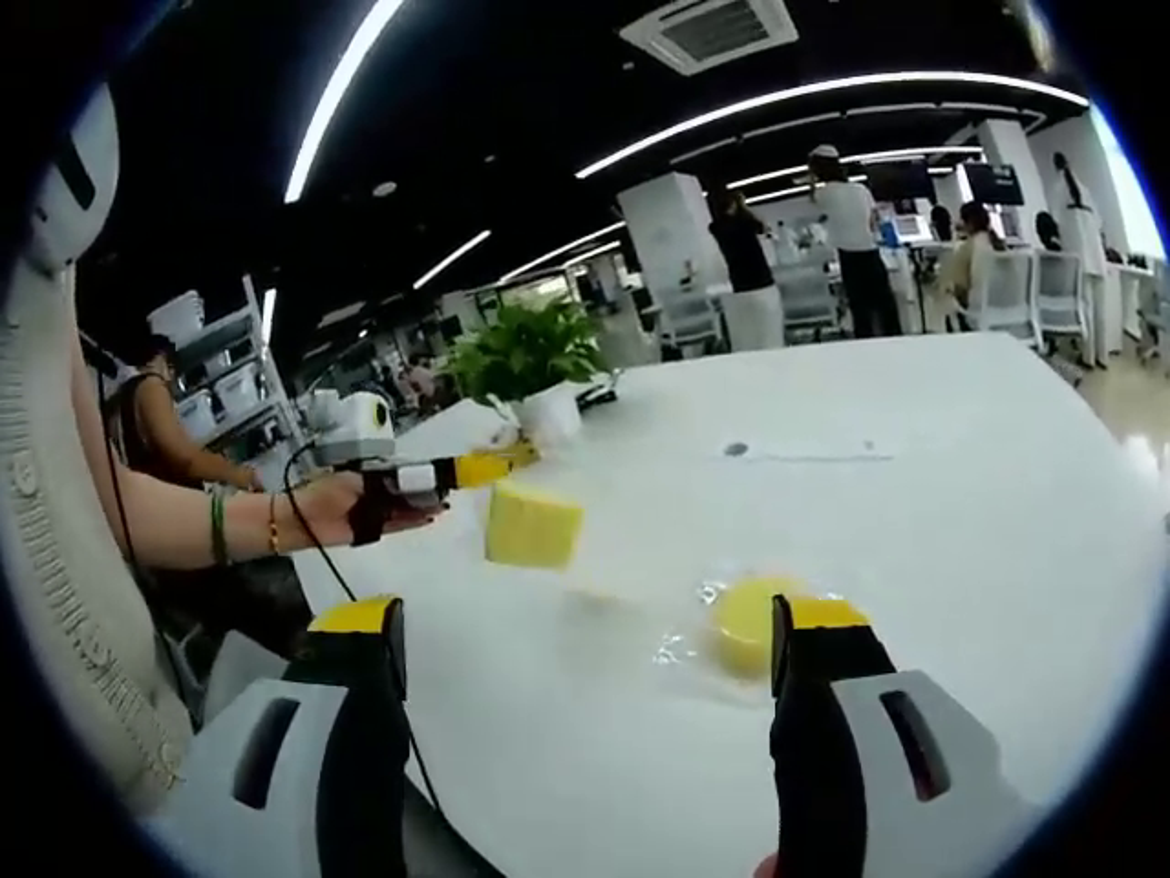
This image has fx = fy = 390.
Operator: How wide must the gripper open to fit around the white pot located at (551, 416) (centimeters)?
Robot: Roughly 12.9cm
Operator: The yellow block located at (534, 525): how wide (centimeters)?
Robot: Roughly 7.7cm
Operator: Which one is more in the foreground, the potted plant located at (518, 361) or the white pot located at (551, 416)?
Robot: The potted plant
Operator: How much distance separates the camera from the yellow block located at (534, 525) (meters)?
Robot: Roughly 0.326m
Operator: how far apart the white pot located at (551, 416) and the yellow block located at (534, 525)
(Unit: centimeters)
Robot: Roughly 53.9cm
